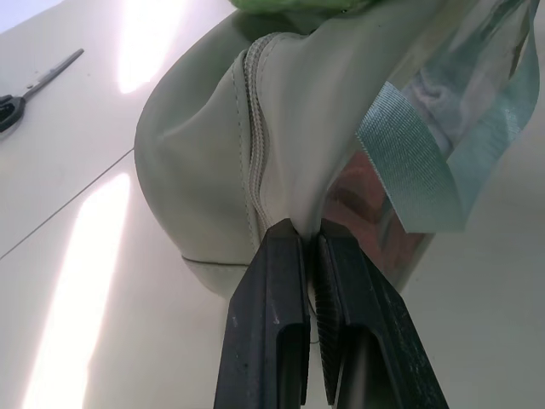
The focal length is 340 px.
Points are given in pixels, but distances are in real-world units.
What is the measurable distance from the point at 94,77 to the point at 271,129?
0.388 meters

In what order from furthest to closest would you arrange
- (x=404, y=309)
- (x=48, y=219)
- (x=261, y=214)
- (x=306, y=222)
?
1. (x=48, y=219)
2. (x=261, y=214)
3. (x=306, y=222)
4. (x=404, y=309)

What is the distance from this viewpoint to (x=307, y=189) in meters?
0.087

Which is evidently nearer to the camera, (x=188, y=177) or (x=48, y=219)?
(x=188, y=177)

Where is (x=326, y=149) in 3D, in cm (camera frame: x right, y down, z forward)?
(1.3, -1.4, 8.3)

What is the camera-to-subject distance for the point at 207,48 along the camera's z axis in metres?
0.118

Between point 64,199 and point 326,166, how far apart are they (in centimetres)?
28.2

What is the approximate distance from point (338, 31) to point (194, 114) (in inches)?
2.01

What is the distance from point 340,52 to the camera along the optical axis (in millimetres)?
86

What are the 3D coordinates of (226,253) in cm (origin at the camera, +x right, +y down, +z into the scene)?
(-1.9, 2.0, 14.1)

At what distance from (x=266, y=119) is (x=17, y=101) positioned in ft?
1.327

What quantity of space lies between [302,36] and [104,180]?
0.253 metres

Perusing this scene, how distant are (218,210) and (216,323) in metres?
0.109

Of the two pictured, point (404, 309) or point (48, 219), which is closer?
point (404, 309)

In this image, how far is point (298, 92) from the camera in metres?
0.091

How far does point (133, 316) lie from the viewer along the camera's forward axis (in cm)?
21.6

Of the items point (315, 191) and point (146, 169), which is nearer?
point (315, 191)

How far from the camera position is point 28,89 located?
39.6 cm

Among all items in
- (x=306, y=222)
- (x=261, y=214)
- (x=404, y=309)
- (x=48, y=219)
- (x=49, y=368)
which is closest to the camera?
(x=404, y=309)

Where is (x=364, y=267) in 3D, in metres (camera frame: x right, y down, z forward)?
(0.020, 0.013, 0.072)

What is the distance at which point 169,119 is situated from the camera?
0.115 metres

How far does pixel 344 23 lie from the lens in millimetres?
90

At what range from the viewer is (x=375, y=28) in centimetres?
8.3
